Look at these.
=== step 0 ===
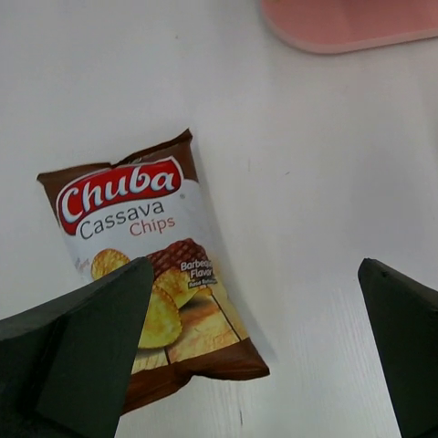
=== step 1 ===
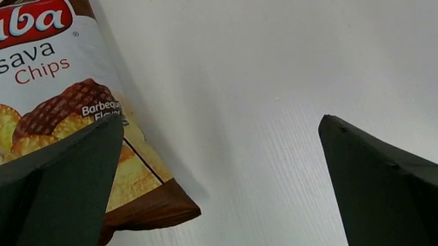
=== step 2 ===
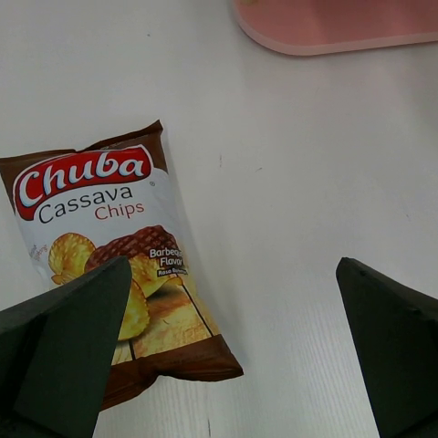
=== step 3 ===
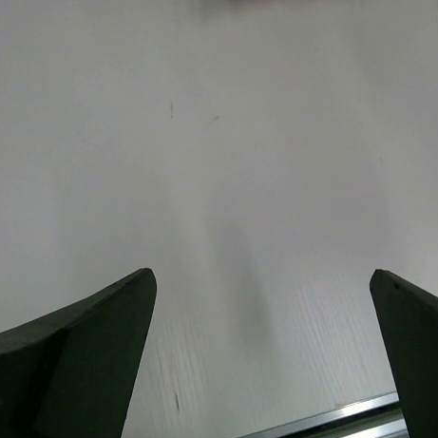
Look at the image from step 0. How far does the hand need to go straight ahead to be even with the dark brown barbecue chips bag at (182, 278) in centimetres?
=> 8.9
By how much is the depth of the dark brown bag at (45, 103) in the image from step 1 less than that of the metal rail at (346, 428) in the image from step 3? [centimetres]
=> 5.8
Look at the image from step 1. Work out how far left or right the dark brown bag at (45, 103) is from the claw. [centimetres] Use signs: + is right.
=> -14.4
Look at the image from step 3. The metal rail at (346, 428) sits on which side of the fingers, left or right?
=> right
